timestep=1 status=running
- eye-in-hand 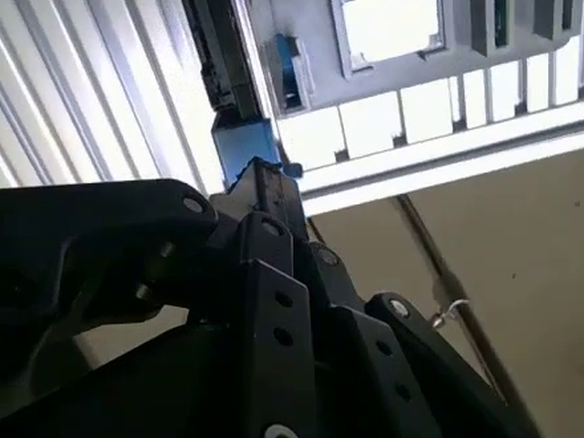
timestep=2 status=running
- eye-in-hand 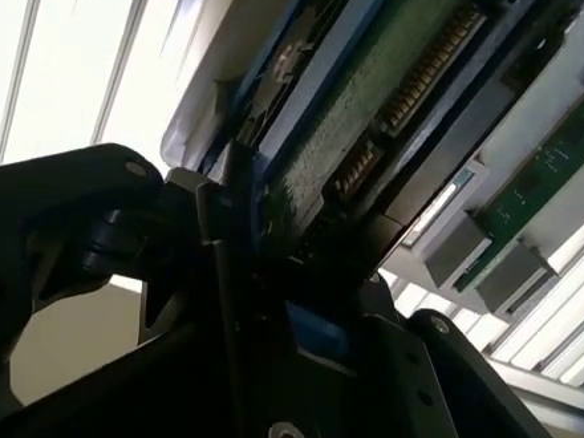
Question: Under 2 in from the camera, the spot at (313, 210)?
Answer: No

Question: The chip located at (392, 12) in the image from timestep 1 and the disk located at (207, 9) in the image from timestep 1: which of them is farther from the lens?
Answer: The chip

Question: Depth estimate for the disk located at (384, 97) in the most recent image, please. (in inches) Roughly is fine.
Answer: 4 in

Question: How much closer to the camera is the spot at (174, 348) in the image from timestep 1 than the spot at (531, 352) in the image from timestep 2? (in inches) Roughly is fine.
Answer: 10 in

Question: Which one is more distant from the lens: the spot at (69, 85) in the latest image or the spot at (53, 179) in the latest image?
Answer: The spot at (69, 85) in the latest image

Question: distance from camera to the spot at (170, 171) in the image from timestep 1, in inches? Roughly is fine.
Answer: 14 in

